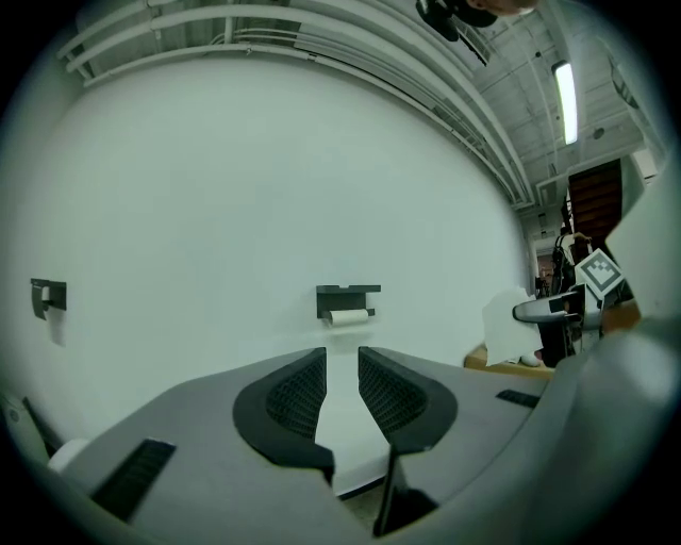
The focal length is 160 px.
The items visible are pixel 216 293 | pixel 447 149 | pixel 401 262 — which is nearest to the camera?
pixel 216 293

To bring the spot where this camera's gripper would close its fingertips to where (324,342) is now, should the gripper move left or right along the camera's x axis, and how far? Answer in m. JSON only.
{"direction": "left", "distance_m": 0.065}

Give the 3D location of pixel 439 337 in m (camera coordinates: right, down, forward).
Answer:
(0.517, 0.357, 0.733)

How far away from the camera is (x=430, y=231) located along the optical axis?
765mm

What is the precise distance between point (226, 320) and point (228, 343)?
0.066m

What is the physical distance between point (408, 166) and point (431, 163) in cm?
31.2

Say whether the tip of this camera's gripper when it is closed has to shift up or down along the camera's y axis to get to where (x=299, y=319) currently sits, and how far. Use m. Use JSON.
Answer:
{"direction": "down", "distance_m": 0.098}

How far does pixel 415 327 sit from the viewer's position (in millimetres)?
655

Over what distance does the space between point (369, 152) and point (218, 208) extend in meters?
0.679

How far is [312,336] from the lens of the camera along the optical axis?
480mm

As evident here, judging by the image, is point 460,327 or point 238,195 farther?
point 460,327

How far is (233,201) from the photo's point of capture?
417mm

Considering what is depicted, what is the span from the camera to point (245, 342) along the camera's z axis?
0.400 metres

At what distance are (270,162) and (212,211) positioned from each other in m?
0.258

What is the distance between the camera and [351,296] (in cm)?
53.5

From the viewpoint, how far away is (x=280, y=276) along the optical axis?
0.459 metres

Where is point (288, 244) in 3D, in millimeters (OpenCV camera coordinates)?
(-162, -80, 475)

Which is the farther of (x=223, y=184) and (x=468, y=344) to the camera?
(x=468, y=344)

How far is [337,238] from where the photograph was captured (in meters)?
0.542

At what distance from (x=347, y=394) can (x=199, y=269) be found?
0.634 m

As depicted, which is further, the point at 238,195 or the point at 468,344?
the point at 468,344

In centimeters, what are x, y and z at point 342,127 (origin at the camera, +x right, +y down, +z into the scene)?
(0.2, -68.2, 61.5)

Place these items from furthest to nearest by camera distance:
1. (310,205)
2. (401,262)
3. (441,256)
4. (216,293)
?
(441,256) > (401,262) > (310,205) > (216,293)

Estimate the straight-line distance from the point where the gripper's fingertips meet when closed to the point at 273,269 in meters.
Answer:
0.405

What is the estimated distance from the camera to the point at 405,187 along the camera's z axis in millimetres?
726

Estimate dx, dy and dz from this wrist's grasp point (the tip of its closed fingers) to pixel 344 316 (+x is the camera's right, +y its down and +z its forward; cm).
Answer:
(-0.1, 7.4, 32.0)

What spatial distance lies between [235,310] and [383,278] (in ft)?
1.669
